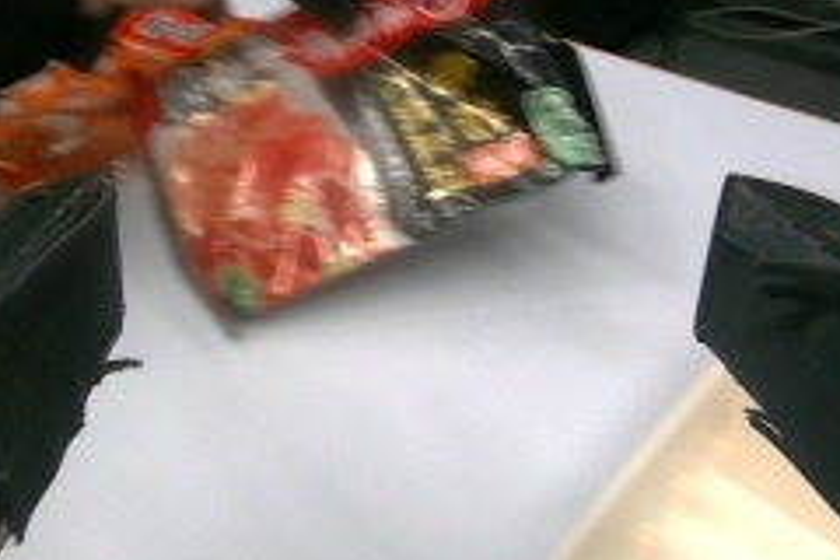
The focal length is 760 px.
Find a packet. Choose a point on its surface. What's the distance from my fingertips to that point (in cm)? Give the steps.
Where the fingertips would meet: at (394, 239), depth ~ 11.2 cm
Packet: at (334, 138), depth ~ 36.6 cm
Ahead = object depth - fingertip depth = 36.6 - 11.2 = 25.4 cm
Right of the fingertips ~ -0.8 cm
Down from the fingertips ~ -3.0 cm
Straight-line distance = sqrt(ahead**2 + right**2 + down**2) = sqrt(25.4**2 + (-0.8)**2 + (-3.0)**2) = 25.6 cm
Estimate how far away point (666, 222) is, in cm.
39.4
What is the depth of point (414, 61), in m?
0.364
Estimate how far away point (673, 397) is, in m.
0.306
